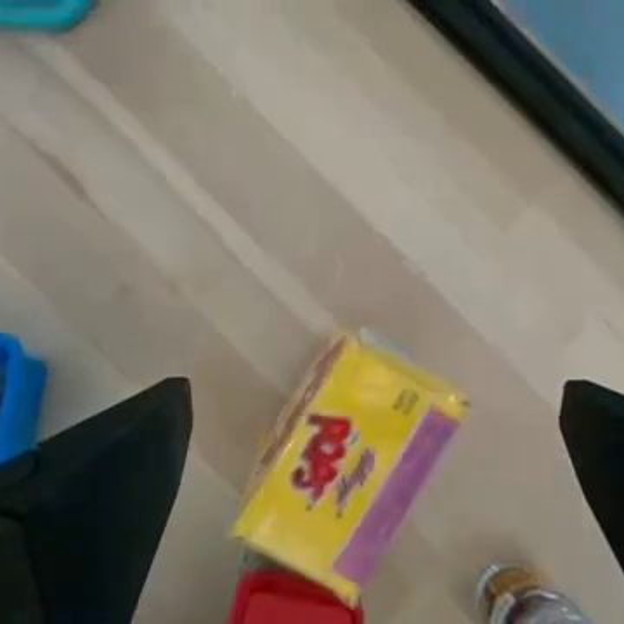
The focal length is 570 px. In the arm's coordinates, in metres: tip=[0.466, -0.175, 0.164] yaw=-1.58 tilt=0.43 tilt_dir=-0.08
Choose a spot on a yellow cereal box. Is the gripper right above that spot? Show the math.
Yellow cereal box: at (370, 418)
Spot straight below the gripper: (362, 388)
Error right in the picture ≈ 0.002 m
Error up in the picture ≈ -0.008 m
Picture right, in the arm's axes = (cos(yaw), sin(yaw)) = (cos(-1.58), sin(-1.58)) = (-0.009, -1.000)
Picture up, in the arm's axes = (-sin(yaw), cos(yaw)) = (1.000, -0.009)
Move = error right × picture right + error up × picture up = 0.002 × (-0.009, -1.000) + (-0.008) × (1.000, -0.009) = (-0.008, -0.002) m
New position = tip + move = (0.466, -0.175) + (-0.008, -0.002) = (0.458, -0.177) m
Length of the move = √((-0.008)² + (-0.002)²) = 0.008 m
Lined up (within 0.02 m)? 0.008 < 0.02, so yes
